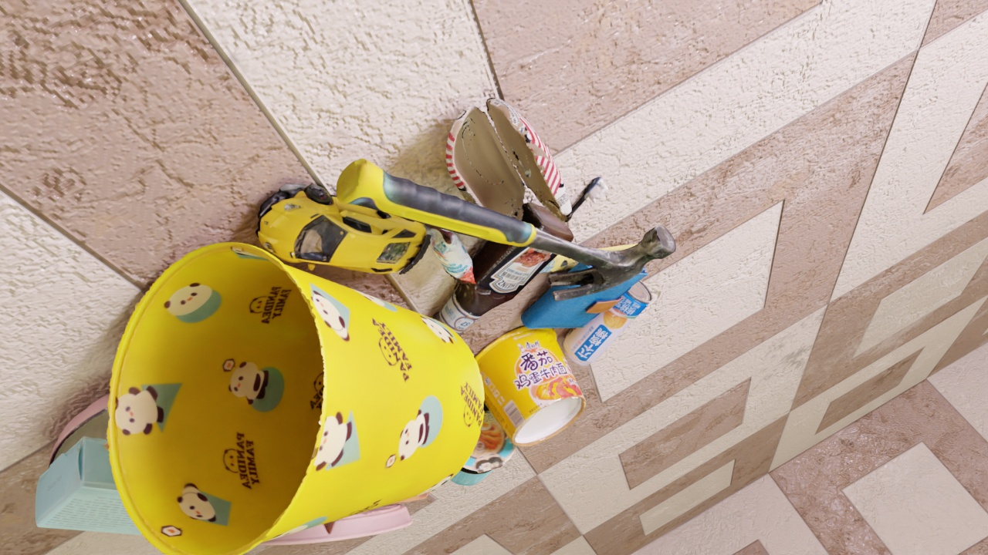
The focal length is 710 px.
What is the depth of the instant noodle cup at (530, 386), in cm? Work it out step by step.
Opposite edges: (504, 334), (549, 437)
Real size ≈ 14.8 cm
Size in pixels = √((549 - 504)² + (437 - 334)²) = 112 px
Depth = focal length · real size / size in pixels = 710 · 14.8 / 112 = 93.8 cm
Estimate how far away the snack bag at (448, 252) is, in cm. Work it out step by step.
Opposite edges: (436, 228), (468, 283)
Real size ≈ 6.1 cm
Size in pixels = √((468 - 436)² + (283 - 228)²) = 64 px
Depth = focal length · real size / size in pixels = 710 · 6.1 / 64 = 67.7 cm
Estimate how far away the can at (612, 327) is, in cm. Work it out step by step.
Opposite edges: (567, 357), (652, 296)
Real size ≈ 13.9 cm
Size in pixels = √((652 - 567)² + (357 - 296)²) = 105 px
Depth = focal length · real size / size in pixels = 710 · 13.9 / 105 = 94.0 cm
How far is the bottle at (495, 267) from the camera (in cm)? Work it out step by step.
Opposite edges: (554, 214), (445, 323)
Real size ≈ 16.5 cm
Size in pixels = √((554 - 445)² + (323 - 214)²) = 154 px
Depth = focal length · real size / size in pixels = 710 · 16.5 / 154 = 76.1 cm
